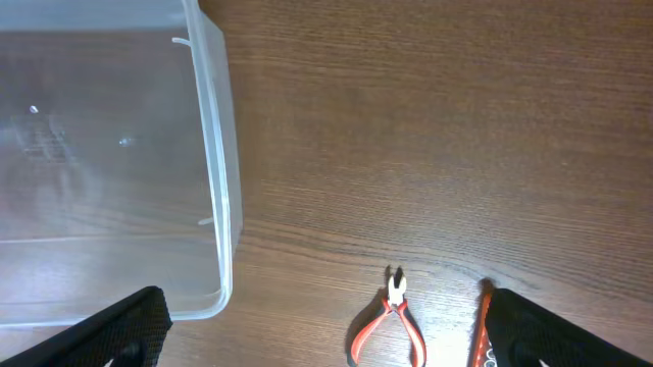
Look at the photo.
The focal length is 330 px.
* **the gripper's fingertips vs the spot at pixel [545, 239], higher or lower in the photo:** Lower
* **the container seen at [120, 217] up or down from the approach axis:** Down
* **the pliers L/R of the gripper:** Right
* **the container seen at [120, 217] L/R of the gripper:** Left
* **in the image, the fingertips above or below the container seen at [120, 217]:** Below
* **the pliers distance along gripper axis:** 6.8 inches
